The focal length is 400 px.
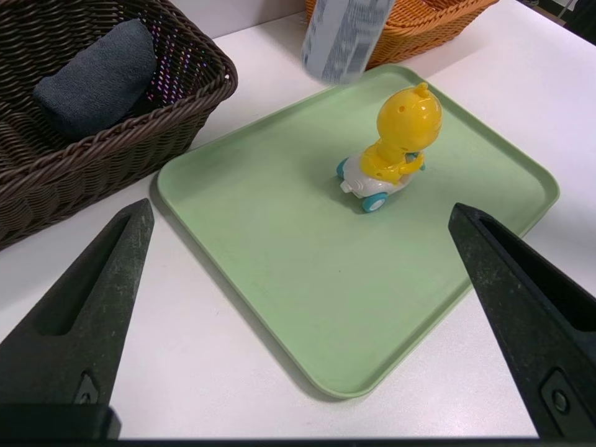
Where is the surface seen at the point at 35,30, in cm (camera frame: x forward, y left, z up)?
(34.4, 23.8, 17.5)

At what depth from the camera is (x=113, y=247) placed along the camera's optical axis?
0.094 metres

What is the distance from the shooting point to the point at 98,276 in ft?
0.277

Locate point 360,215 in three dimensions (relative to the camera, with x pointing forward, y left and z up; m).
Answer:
(0.402, -0.061, 0.008)

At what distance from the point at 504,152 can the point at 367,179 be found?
8.74 inches

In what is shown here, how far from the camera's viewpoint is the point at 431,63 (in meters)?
0.594

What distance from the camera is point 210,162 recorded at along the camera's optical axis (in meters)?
0.401

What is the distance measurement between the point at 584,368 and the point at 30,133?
1.417ft

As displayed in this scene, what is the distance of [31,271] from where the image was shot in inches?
11.99

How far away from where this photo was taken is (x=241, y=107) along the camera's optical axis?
1.512ft

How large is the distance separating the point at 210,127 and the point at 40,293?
9.20 inches

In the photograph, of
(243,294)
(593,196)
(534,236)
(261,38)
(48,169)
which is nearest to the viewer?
(48,169)

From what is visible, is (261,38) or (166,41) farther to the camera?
(261,38)

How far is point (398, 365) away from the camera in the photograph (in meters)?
0.324

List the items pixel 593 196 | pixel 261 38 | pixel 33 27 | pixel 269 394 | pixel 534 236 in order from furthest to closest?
pixel 261 38 → pixel 593 196 → pixel 534 236 → pixel 33 27 → pixel 269 394

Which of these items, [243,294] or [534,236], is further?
[534,236]

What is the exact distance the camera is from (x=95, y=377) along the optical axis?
7.6cm

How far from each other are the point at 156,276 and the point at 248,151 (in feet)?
0.546

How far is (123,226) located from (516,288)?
0.096 metres

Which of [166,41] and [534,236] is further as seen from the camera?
[534,236]

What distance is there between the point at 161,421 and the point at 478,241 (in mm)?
248

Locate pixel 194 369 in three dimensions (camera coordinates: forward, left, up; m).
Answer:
(0.289, 0.077, -0.108)

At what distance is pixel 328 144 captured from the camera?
1.476 feet
